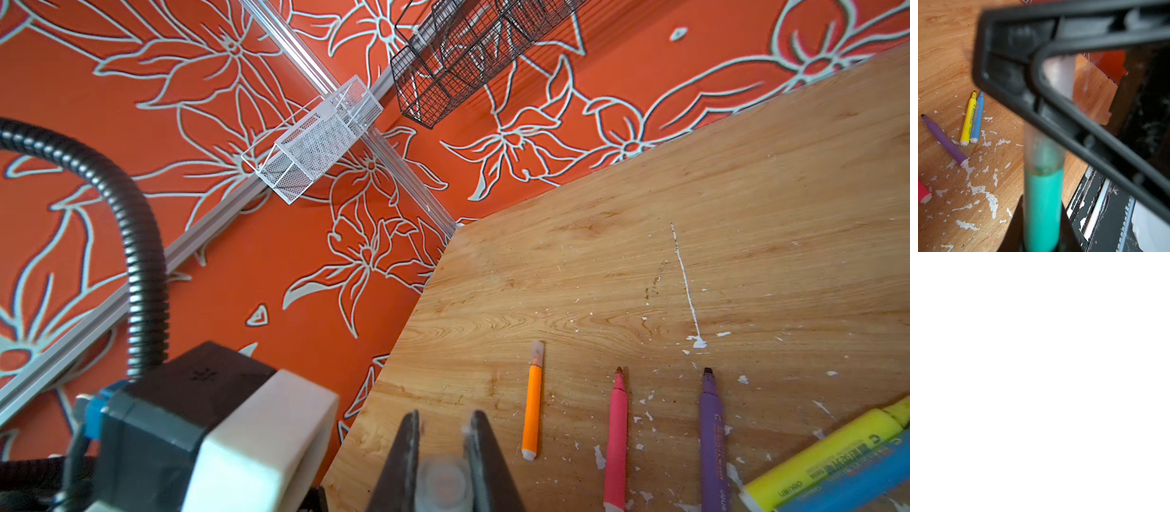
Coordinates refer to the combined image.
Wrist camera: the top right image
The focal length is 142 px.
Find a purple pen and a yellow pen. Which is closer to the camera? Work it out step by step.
Purple pen: pixel (945, 141), depth ≈ 25.2 cm
Yellow pen: pixel (968, 121), depth ≈ 28.2 cm
Comparison: 25.2 < 28.2
Closer: purple pen
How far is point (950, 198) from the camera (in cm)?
22.9
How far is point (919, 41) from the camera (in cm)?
34.7
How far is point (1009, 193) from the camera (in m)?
0.259
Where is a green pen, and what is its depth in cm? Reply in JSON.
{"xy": [1042, 207], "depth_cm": 5.1}
